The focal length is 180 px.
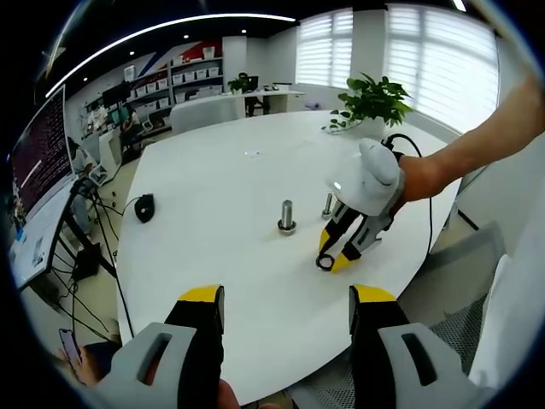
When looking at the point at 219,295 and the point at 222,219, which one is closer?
the point at 219,295

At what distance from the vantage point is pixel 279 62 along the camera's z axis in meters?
4.081

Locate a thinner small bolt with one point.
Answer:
[328,204]

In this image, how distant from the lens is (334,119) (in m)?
0.827

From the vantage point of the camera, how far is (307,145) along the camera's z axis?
700 mm

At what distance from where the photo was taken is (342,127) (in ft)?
2.894

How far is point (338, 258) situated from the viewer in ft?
0.832

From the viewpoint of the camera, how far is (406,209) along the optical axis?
38.9cm

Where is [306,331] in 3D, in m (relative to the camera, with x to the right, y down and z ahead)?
(0.045, 0.176, 0.203)

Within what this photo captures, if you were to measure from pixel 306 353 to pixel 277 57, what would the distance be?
600.3 cm

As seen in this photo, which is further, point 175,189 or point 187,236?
point 175,189

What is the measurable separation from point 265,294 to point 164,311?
174 millimetres

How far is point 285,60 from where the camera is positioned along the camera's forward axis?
384.8 cm

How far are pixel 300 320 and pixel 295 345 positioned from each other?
0.039 m

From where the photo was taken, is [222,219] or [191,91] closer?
[222,219]

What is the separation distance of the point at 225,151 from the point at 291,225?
1.522 ft

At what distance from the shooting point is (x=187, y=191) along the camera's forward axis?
1.551ft

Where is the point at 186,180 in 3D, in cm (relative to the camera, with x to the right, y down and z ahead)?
(-26.8, -7.4, 51.6)
